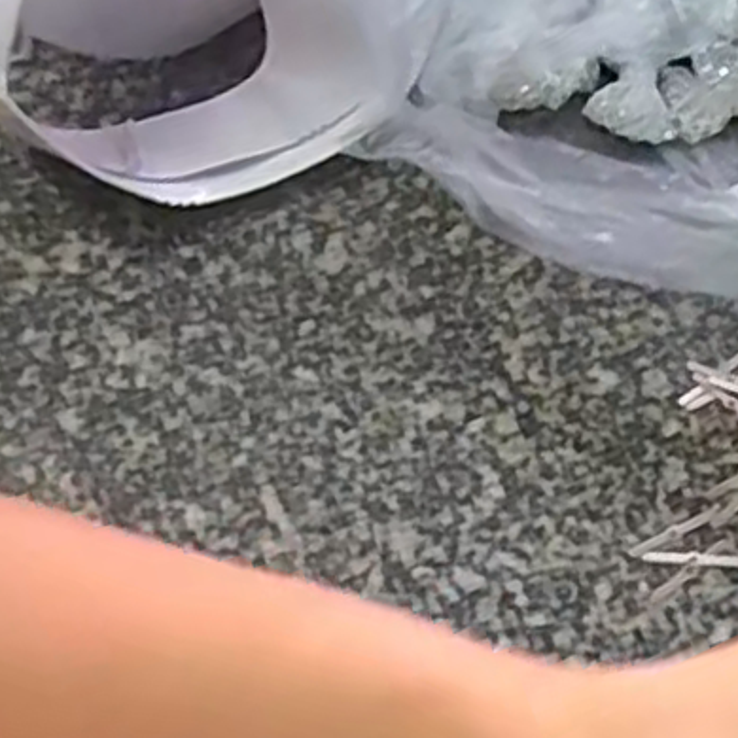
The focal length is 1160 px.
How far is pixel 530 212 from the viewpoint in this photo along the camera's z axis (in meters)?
0.37

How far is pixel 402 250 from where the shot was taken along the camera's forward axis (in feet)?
1.29

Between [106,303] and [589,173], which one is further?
[106,303]

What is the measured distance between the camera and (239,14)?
1.384 feet

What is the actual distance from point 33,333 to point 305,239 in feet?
0.30

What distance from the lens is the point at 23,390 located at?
1.199ft

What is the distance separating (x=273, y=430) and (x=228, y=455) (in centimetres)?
1.5

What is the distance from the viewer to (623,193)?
1.120ft

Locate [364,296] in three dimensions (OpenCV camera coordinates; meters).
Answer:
(-0.001, -0.025, 0.383)

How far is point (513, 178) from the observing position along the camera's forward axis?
0.36m

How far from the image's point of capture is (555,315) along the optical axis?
37.7 cm

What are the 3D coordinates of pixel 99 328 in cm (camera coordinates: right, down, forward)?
(-8.4, -1.4, 37.5)

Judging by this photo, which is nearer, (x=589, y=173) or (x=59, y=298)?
(x=589, y=173)

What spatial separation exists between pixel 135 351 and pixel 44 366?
27 millimetres

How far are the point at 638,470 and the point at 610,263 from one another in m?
0.07

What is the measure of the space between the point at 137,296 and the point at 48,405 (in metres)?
0.04

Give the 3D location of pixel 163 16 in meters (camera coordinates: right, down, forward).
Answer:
(-0.073, -0.127, 0.416)

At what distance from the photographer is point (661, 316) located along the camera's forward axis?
37.7 centimetres

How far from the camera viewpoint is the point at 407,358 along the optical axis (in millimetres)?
370

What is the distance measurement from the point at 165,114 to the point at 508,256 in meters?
0.13
